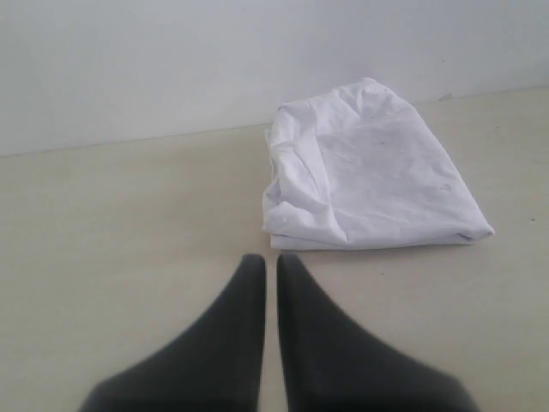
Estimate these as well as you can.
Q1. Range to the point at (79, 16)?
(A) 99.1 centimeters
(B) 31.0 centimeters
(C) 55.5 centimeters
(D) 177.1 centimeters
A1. C

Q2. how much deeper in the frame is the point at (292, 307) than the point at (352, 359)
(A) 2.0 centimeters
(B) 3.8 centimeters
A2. A

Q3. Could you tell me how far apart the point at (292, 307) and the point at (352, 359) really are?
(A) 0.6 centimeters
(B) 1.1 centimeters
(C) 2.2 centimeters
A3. C

